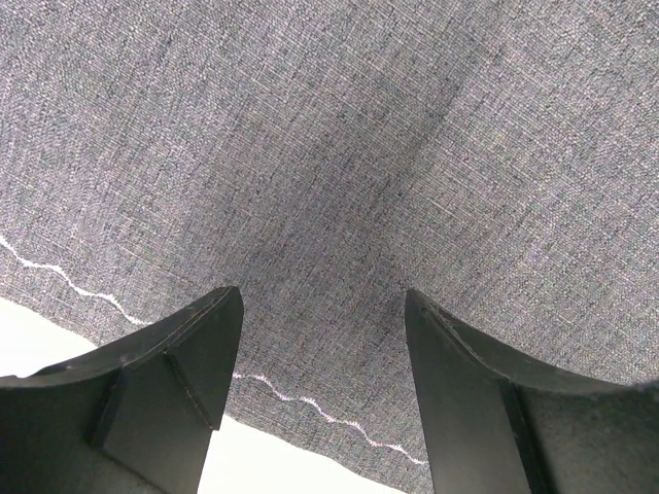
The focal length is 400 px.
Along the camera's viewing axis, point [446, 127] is 137mm out.
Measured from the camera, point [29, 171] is 144mm away.
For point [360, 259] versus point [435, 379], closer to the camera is point [435, 379].
